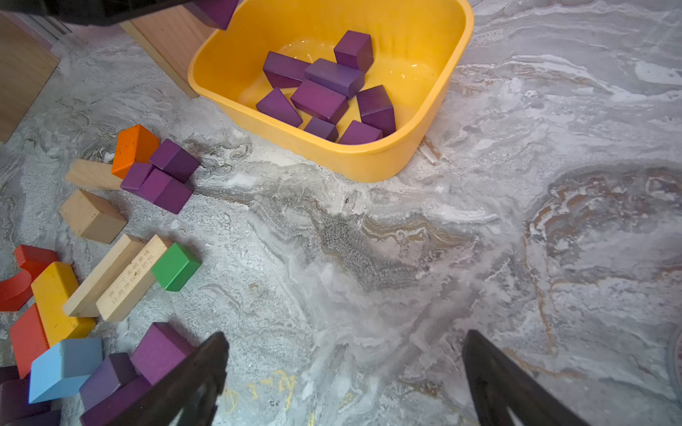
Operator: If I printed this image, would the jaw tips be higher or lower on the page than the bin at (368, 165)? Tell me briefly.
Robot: In the image, the jaw tips appear lower than the bin at (368, 165).
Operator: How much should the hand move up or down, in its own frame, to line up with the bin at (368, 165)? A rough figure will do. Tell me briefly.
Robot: It's 4 cm up.
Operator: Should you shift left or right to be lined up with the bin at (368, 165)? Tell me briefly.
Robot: The bin at (368, 165)? right.
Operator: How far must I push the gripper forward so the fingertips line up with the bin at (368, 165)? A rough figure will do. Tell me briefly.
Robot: It's 11 cm.
